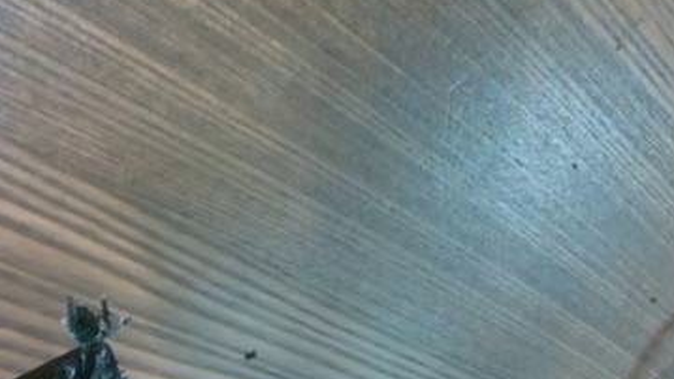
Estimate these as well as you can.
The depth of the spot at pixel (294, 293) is 20.5 cm.
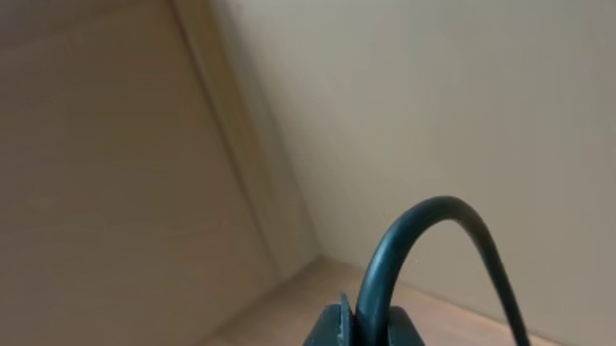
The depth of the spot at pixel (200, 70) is 97.0 cm.
